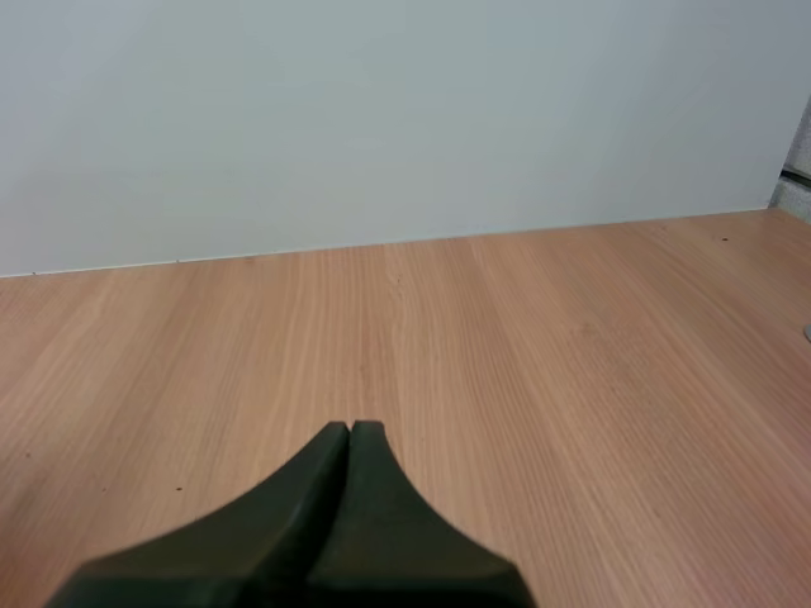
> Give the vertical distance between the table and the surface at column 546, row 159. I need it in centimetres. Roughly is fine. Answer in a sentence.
Relative to the table, the height of the surface at column 546, row 159 is 7 centimetres.
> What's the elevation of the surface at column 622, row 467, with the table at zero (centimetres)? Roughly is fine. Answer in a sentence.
Measured up from the table, the surface at column 622, row 467 is at 0 centimetres.
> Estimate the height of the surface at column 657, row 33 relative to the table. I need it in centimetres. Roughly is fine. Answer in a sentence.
Measured up from the table, the surface at column 657, row 33 is at 17 centimetres.
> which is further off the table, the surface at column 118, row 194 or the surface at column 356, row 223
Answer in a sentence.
The one that's higher is the surface at column 118, row 194.
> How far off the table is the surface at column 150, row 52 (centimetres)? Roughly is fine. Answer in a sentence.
The surface at column 150, row 52 is 18 centimetres above the table.
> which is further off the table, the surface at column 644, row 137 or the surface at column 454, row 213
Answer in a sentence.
Of the surface at column 644, row 137 and the surface at column 454, row 213, the surface at column 644, row 137 is higher.
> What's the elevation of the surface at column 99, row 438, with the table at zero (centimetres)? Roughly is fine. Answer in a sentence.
Measured up from the table, the surface at column 99, row 438 is at 0 centimetres.
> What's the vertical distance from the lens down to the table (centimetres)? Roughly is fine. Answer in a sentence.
The lens's height over the table is 22 centimetres.
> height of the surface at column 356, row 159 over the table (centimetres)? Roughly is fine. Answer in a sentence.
Relative to the table, the height of the surface at column 356, row 159 is 9 centimetres.
